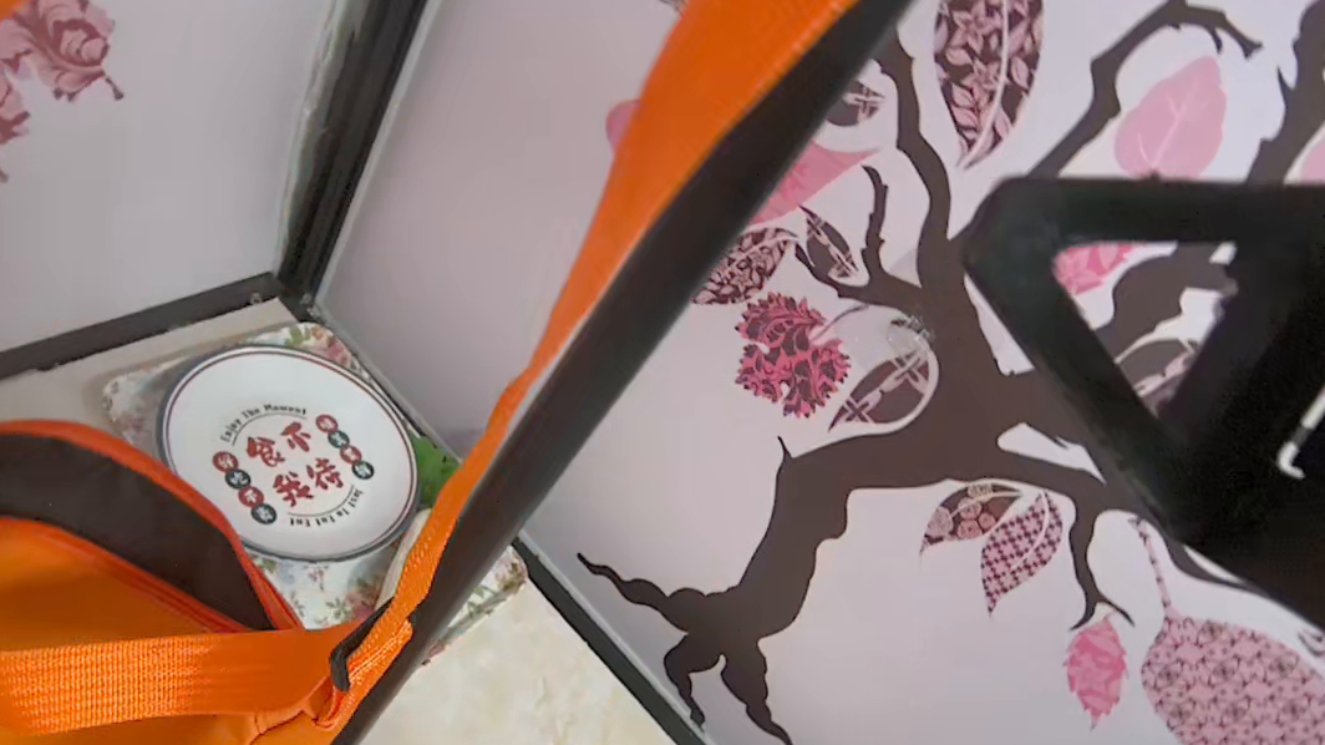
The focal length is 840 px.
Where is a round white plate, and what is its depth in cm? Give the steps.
Pixel: (280, 436)
Edges: (204, 361), (386, 542)
Apparent span = √((386 − 204)² + (542 − 361)²) = 257 px
True span ≈ 20.0 cm
Depth = focal length × true span ÷ apparent span = 840 × 20.0 ÷ 257 = 65.4 cm
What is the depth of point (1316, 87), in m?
0.419
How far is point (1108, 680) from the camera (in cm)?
57.9
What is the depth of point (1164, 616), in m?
0.544
